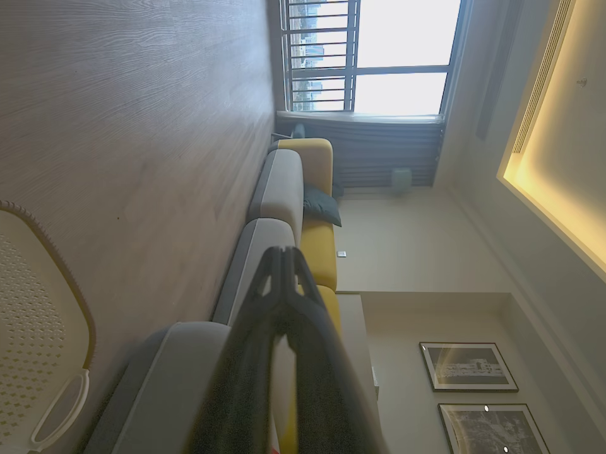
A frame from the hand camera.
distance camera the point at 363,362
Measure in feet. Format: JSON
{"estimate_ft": 7.1}
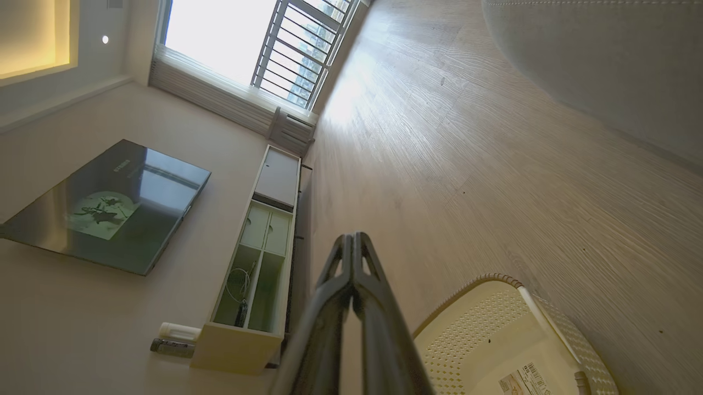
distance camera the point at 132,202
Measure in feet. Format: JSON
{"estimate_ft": 5.7}
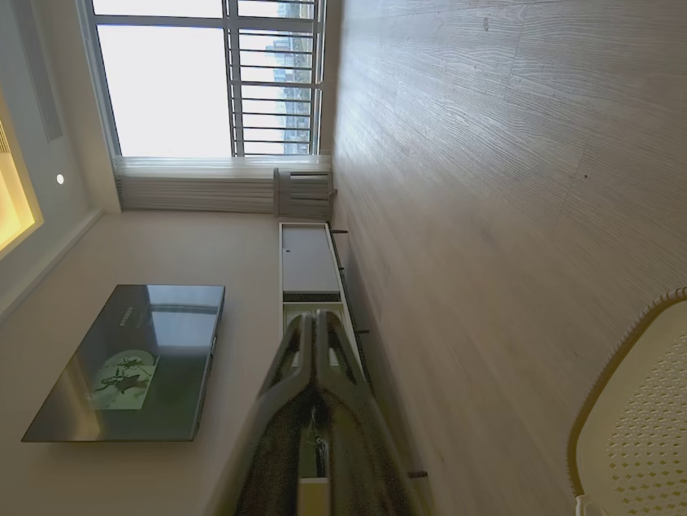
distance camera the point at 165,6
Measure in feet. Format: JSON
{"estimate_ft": 10.8}
